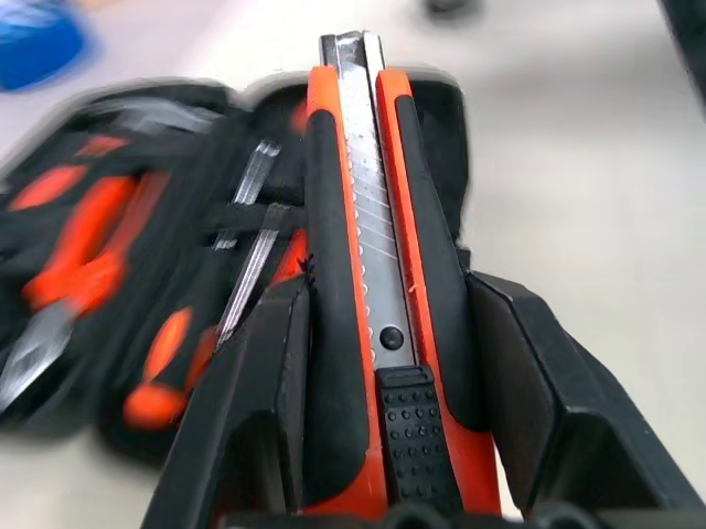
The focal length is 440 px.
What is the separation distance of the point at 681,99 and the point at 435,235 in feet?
0.855

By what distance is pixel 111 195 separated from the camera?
237 millimetres

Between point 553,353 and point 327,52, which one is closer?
point 553,353

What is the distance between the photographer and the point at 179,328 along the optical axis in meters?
0.182

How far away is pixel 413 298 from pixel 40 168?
0.277m

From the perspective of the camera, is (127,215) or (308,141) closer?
(308,141)

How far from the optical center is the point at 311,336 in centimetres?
8.5

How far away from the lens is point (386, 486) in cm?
7.0

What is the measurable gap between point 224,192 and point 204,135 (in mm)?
53

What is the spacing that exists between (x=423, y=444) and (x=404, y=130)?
3.10 inches

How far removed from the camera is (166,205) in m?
0.224

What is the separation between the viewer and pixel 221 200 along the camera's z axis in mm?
230

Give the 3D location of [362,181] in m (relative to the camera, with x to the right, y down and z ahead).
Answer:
(0.002, -0.022, 0.114)

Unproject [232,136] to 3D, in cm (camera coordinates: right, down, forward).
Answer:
(-7.2, -7.6, 25.8)

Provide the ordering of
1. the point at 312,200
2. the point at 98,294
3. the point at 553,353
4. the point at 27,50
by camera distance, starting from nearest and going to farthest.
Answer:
the point at 553,353 < the point at 312,200 < the point at 98,294 < the point at 27,50

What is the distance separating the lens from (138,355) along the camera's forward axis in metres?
0.177

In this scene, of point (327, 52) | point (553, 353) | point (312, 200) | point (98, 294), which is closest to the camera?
point (553, 353)

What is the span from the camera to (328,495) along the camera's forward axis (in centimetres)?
6.8

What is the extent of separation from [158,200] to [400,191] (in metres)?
0.170

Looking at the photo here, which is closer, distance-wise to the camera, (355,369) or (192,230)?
(355,369)

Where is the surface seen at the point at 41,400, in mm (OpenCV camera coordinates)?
(-126, 55, 173)

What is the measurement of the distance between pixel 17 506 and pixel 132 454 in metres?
0.055

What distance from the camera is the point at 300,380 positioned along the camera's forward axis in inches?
2.80
